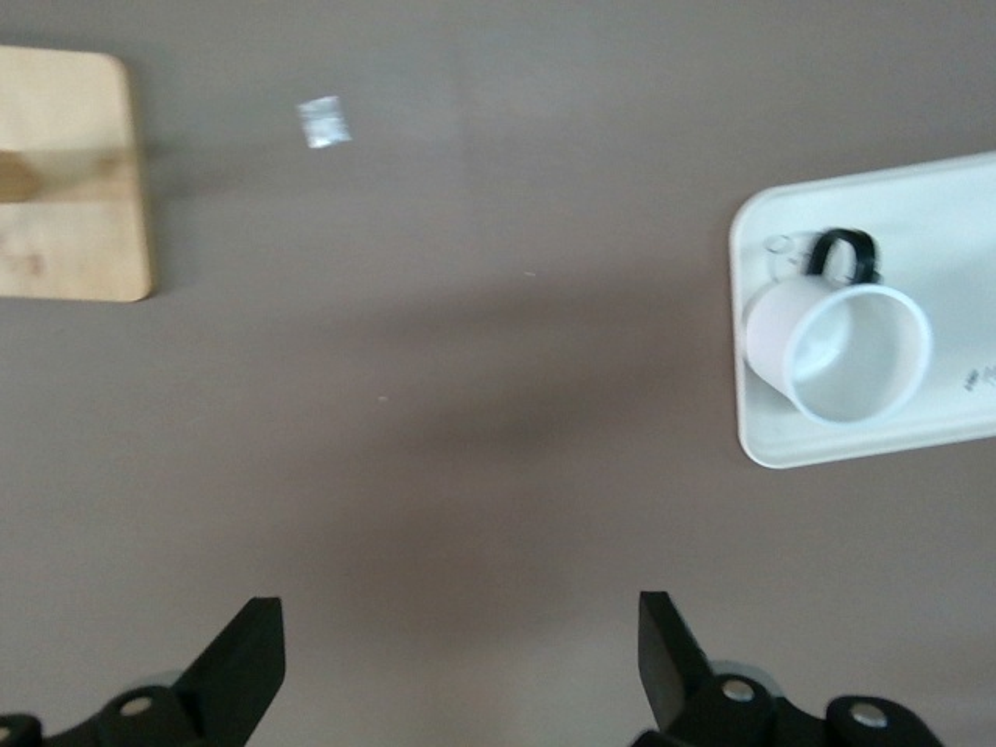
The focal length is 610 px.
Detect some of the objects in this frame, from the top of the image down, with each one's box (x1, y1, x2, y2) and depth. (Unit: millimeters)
1. wooden board: [0, 47, 153, 302], 413 mm
2. white tray: [730, 153, 996, 468], 440 mm
3. white mug: [744, 229, 932, 426], 454 mm

